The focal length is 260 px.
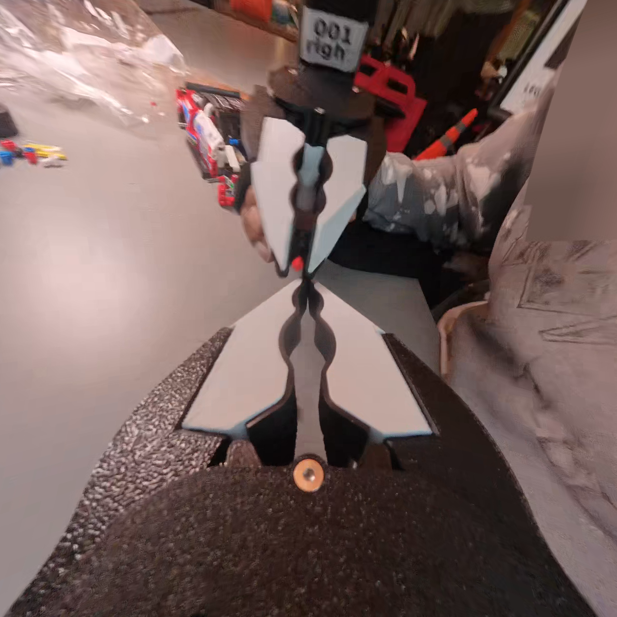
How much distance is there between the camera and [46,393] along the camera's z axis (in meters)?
0.153

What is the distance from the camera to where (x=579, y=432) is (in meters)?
0.143

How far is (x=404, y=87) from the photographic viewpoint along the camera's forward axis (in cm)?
97.2

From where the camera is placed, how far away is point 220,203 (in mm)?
318

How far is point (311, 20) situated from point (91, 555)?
245 mm

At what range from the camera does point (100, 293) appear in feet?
0.664

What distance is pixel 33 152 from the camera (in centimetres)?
27.0

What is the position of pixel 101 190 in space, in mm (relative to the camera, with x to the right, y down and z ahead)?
(-221, -126, 276)

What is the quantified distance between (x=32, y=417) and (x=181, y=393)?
14.4 centimetres

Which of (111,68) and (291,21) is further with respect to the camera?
(291,21)

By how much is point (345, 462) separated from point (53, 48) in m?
0.626

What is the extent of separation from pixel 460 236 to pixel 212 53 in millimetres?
857

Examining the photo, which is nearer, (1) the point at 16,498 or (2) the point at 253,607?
(2) the point at 253,607

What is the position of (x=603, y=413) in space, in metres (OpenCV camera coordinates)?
(0.151, 0.054, 0.133)

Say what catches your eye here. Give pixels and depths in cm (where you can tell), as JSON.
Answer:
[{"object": "grey table", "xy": [100, 267], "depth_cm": 21.8}, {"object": "red pin", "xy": [296, 263]}]

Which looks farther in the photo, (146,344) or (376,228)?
(376,228)

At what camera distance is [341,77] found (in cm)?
18.3

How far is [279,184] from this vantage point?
0.446ft
